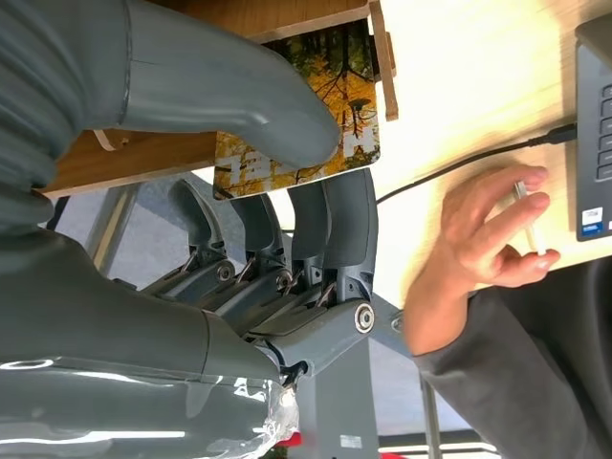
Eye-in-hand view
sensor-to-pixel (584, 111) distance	9.8 in
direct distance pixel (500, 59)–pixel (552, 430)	15.2 in
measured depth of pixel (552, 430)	16.2 in
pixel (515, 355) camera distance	17.8 in
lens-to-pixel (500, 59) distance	9.4 in
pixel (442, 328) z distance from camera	17.5 in
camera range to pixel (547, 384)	16.8 in
